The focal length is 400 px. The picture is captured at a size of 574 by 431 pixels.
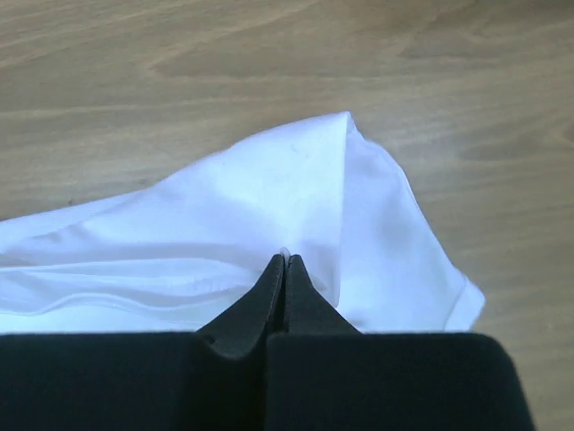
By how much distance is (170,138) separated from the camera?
0.729 feet

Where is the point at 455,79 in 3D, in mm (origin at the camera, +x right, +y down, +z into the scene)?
(91, -73, 211)

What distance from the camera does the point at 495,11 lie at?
206 mm

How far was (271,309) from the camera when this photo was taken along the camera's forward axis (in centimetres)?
9.5

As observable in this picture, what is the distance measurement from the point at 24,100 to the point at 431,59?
22.4 centimetres

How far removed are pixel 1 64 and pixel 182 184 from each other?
0.397 feet

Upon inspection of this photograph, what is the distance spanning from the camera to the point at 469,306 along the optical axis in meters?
0.217

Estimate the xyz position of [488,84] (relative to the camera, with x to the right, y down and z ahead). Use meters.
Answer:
(0.109, -0.071, 0.210)

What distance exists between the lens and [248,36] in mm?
215

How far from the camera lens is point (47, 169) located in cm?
22.8

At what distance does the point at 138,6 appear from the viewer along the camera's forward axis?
0.216 metres

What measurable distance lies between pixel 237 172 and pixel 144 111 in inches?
2.49

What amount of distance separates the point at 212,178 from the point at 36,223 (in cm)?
10.2

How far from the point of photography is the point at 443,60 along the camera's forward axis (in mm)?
210

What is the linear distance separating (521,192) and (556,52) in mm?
77

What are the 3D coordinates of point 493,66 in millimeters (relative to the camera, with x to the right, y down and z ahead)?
(111, -80, 209)

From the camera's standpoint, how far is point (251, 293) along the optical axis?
0.350 feet

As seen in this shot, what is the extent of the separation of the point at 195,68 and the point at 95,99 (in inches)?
2.31
